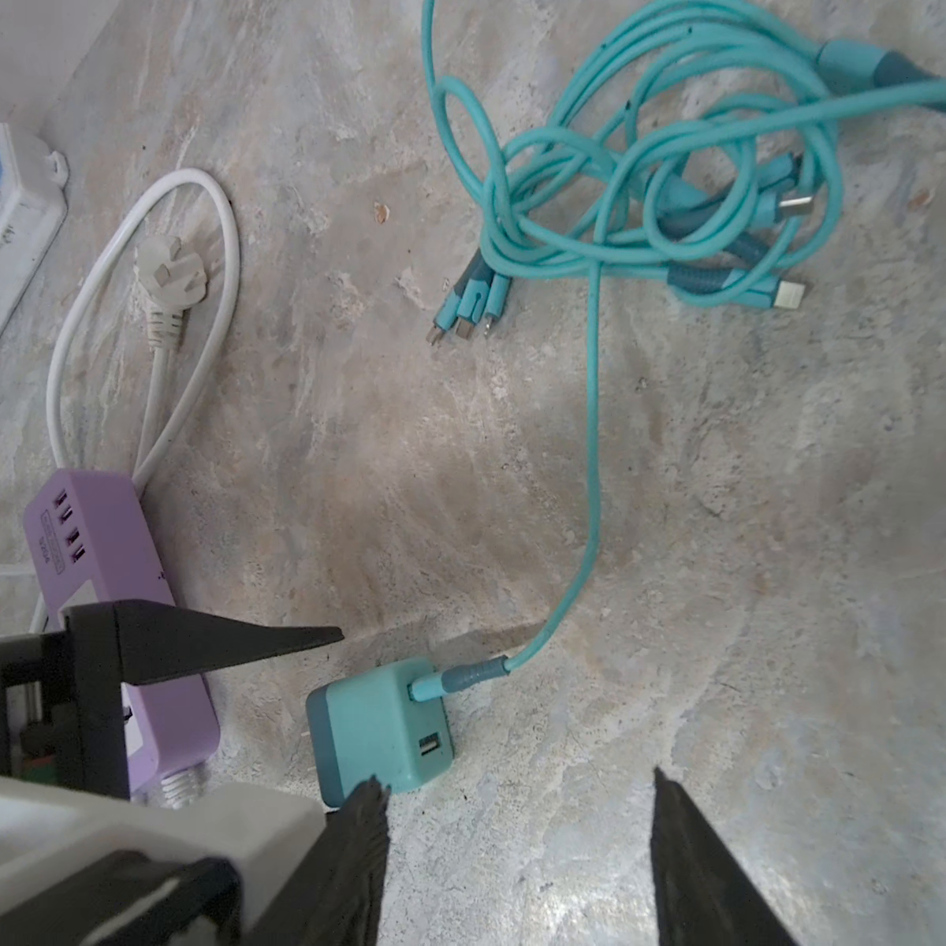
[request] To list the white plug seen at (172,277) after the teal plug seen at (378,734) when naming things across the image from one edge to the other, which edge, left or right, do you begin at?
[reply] right
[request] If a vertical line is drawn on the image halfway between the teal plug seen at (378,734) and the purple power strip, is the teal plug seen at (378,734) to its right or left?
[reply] right
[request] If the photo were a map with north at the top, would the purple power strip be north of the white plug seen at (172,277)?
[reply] no
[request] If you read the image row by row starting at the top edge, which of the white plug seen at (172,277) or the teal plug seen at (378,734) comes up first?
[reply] the white plug
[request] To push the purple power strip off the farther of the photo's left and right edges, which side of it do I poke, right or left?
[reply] left
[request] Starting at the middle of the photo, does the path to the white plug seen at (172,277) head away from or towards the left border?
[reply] towards
